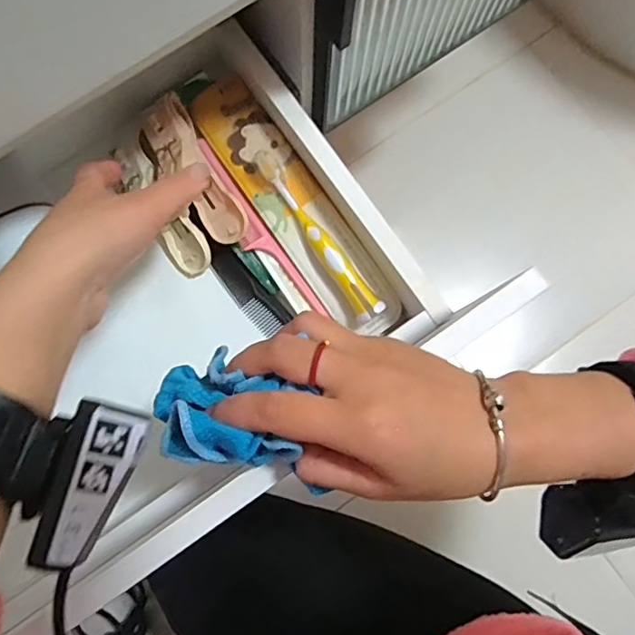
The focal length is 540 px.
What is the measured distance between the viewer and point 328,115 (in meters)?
0.478

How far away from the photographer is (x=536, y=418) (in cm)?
26.0

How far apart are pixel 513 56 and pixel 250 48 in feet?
2.026

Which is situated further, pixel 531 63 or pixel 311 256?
pixel 531 63

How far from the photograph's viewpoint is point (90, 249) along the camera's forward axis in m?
0.254

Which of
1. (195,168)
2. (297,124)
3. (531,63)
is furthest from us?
(531,63)

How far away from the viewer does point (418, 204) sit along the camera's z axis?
0.971 m

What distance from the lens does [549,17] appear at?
33.95 inches

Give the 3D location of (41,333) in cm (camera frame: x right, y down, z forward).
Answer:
(-11.8, 0.6, 22.7)

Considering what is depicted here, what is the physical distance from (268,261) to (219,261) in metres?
0.041

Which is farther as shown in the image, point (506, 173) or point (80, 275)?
point (506, 173)

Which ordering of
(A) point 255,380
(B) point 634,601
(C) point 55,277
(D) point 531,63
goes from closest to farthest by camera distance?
(C) point 55,277, (A) point 255,380, (B) point 634,601, (D) point 531,63

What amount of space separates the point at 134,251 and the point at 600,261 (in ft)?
2.898

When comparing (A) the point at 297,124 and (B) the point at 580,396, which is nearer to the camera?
(B) the point at 580,396

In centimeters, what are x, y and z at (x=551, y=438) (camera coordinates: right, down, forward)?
(10.7, 5.5, 25.6)

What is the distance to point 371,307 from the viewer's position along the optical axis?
1.325 ft

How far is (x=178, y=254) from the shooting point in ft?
1.418

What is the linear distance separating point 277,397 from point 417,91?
779 mm

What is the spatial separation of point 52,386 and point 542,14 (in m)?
0.924

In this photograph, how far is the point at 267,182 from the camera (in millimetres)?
419

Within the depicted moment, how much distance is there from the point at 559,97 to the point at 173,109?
71.0 centimetres

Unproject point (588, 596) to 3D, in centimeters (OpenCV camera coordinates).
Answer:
(36.9, 38.2, 76.7)

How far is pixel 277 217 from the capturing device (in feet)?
1.372
